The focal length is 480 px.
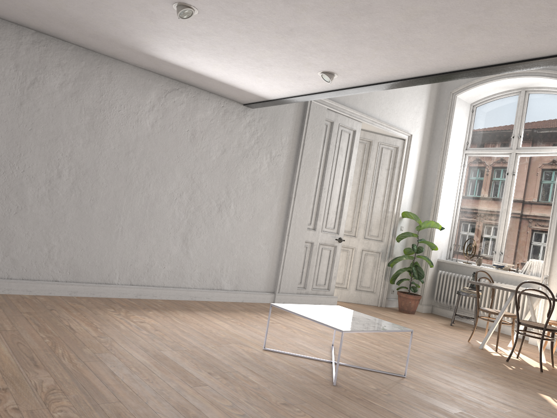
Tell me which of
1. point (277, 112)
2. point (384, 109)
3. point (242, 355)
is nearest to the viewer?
point (242, 355)

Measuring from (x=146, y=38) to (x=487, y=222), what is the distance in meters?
6.24

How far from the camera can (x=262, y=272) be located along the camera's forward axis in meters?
6.42

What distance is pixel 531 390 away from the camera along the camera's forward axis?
422cm

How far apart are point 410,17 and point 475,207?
594 cm

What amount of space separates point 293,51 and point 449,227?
5.59 metres

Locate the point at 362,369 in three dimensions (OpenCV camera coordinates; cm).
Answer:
(69, 129, 397)

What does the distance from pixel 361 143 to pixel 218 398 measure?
576 centimetres

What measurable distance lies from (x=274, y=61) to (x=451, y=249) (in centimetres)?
557

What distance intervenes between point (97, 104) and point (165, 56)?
2.99 ft

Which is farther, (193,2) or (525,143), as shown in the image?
(525,143)

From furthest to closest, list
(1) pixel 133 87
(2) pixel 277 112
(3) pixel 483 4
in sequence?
(2) pixel 277 112, (1) pixel 133 87, (3) pixel 483 4

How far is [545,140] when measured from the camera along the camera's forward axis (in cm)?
751

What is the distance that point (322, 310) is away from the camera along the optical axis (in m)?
4.17

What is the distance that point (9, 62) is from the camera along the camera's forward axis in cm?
438

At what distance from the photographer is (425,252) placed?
27.0ft

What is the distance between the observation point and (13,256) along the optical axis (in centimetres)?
454

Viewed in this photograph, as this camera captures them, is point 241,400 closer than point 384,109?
Yes

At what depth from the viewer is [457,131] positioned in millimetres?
8343

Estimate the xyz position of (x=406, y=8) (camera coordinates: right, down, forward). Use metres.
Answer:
(0.76, -1.22, 2.89)

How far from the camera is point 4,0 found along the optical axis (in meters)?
3.85

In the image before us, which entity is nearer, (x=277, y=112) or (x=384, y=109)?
(x=277, y=112)

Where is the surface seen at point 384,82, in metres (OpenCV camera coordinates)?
(0.94, -1.16, 4.27)
